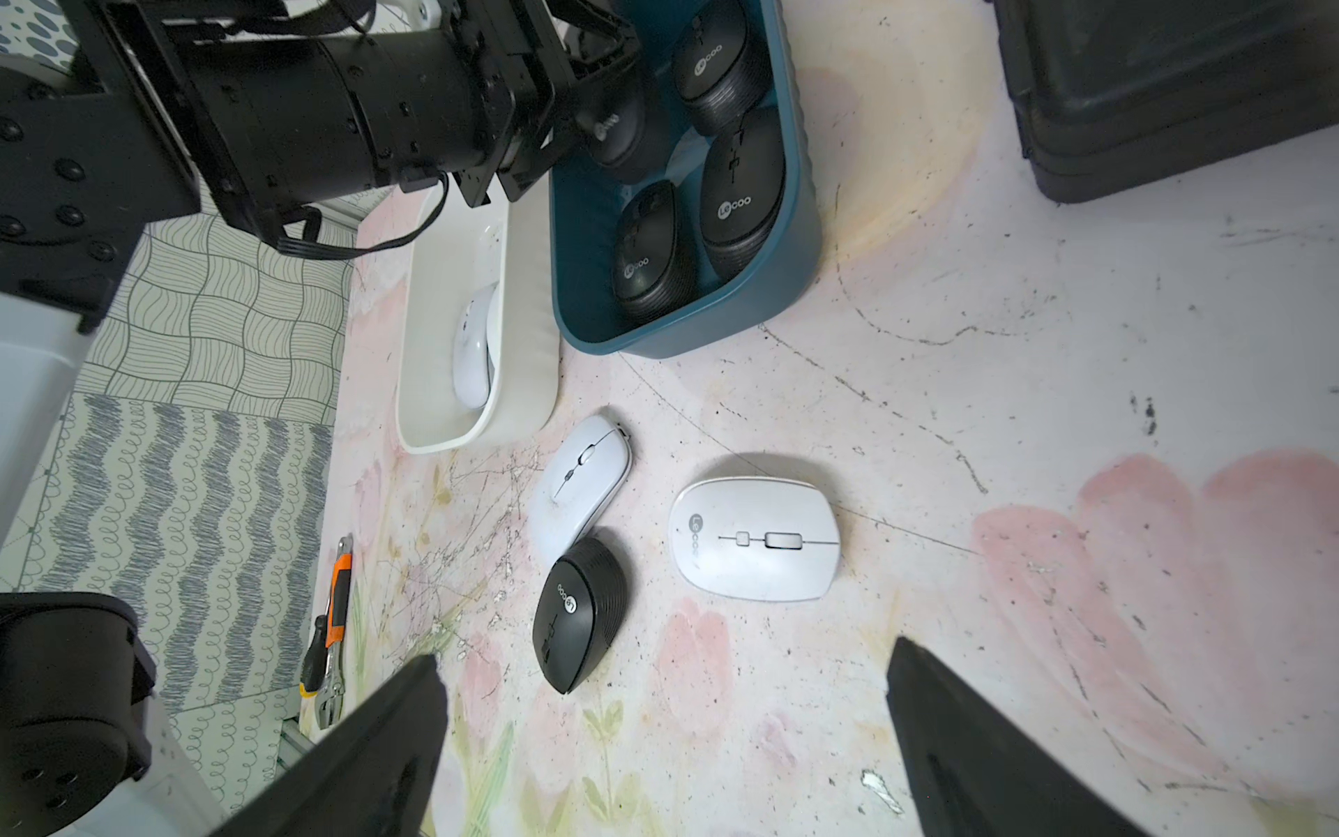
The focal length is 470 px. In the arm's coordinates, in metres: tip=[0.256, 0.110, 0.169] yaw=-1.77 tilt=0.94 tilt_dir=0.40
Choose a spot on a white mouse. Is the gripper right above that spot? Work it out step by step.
White mouse: at (475, 347)
Spot straight below the gripper: (875, 607)
Offset right in the picture ≈ -0.314 m
Offset up in the picture ≈ 0.188 m
Picture right, in the arm's axes = (cos(yaw), sin(yaw)) = (cos(-1.77), sin(-1.77)) = (-0.198, -0.980)
Picture up, in the arm's axes = (-sin(yaw), cos(yaw)) = (0.980, -0.198)
Move = offset right × picture right + offset up × picture up = -0.314 × (-0.198, -0.980) + 0.188 × (0.980, -0.198) = (0.246, 0.270) m
Goal = tip + move = (0.256, 0.110) + (0.246, 0.270) = (0.502, 0.380) m
Distance to move = √(0.246² + 0.270²) = 0.365 m
Lined up (within 0.02 m)? 0.365 ≥ 0.02, so no
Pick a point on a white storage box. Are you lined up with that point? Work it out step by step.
White storage box: at (535, 326)
Spot straight below the gripper: (875, 607)
Offset right in the picture ≈ -0.218 m
Offset up in the picture ≈ 0.177 m
Picture right, in the arm's axes = (cos(yaw), sin(yaw)) = (cos(-1.77), sin(-1.77)) = (-0.198, -0.980)
Picture up, in the arm's axes = (-sin(yaw), cos(yaw)) = (0.980, -0.198)
Move = offset right × picture right + offset up × picture up = -0.218 × (-0.198, -0.980) + 0.177 × (0.980, -0.198) = (0.217, 0.179) m
Goal = tip + move = (0.256, 0.110) + (0.217, 0.179) = (0.473, 0.289) m
Distance to move = √(0.217² + 0.179²) = 0.281 m
Lined up (within 0.02 m)? 0.281 ≥ 0.02, so no
